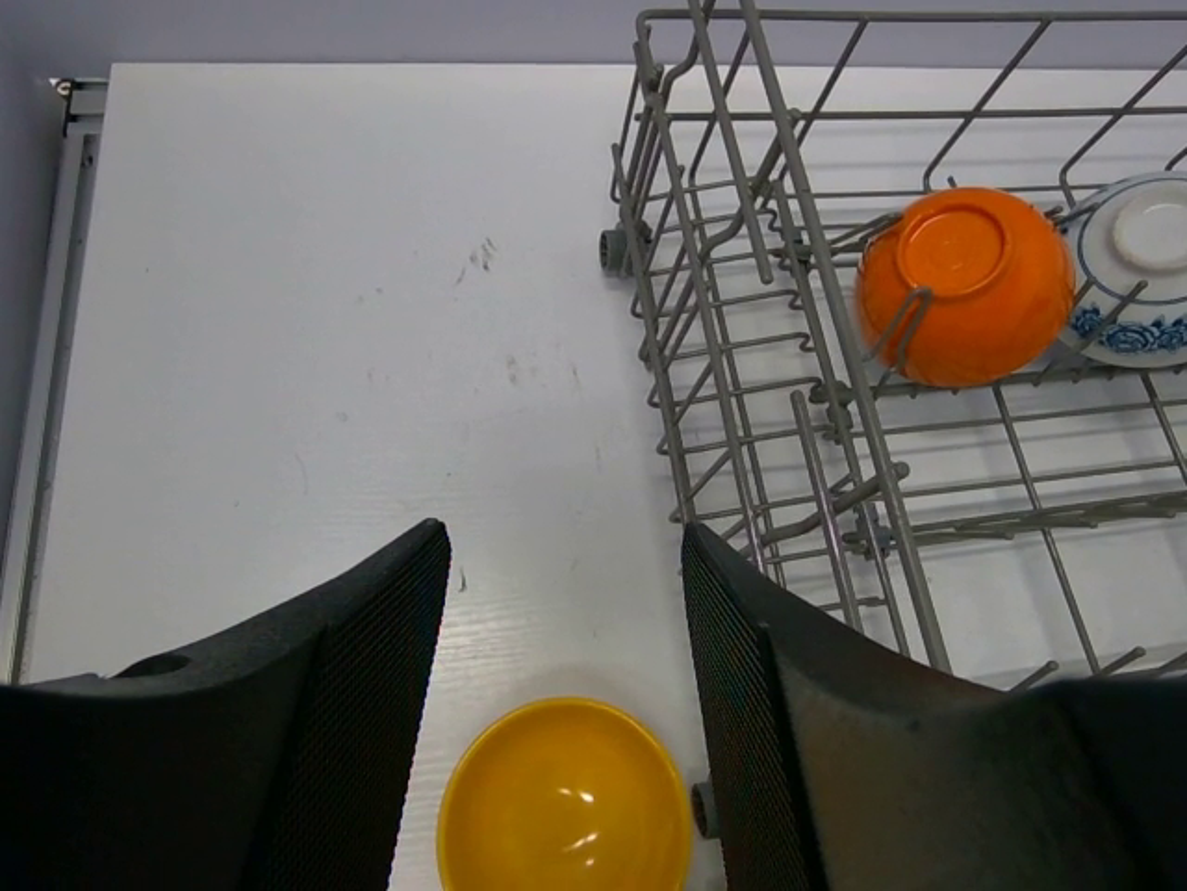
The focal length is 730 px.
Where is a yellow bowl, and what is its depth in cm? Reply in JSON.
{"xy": [566, 799], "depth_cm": 35.6}
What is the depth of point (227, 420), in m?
0.417
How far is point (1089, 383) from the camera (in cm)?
48.4
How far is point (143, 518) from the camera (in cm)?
39.3
